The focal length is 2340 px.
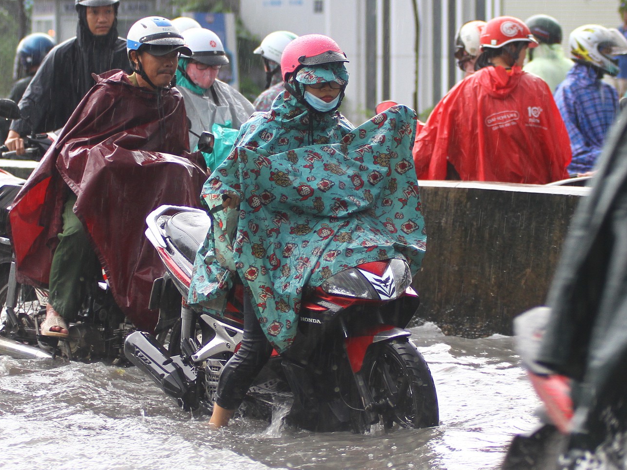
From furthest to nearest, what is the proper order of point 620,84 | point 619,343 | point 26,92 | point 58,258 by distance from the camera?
point 620,84 > point 26,92 > point 58,258 > point 619,343

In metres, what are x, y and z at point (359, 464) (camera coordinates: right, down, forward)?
(0.18, 0.90, 9.19)

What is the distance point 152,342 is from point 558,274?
5947 millimetres

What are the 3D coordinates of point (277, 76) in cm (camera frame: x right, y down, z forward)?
(-27, -119, 1756)

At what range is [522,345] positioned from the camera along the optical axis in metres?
6.11

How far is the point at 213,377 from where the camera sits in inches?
420

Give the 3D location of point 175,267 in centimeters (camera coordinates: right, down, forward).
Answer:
(-64, 15, 1090)

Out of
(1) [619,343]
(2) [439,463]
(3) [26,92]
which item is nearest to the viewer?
(1) [619,343]

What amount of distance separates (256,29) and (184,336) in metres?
39.5

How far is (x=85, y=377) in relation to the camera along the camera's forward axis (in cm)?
1248

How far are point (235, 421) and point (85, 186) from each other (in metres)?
2.13

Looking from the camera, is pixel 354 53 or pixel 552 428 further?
pixel 354 53

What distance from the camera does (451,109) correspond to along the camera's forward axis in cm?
1534

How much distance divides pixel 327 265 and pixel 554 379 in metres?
3.57

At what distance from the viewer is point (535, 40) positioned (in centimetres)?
1552

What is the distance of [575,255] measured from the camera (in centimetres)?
559

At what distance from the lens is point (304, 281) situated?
371 inches

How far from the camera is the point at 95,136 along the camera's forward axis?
12.6 m

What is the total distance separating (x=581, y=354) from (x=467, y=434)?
171 inches

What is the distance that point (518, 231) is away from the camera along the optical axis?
45.1 ft

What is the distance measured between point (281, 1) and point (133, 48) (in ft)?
123

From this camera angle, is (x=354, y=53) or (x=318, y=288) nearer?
(x=318, y=288)

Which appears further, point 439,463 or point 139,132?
point 139,132
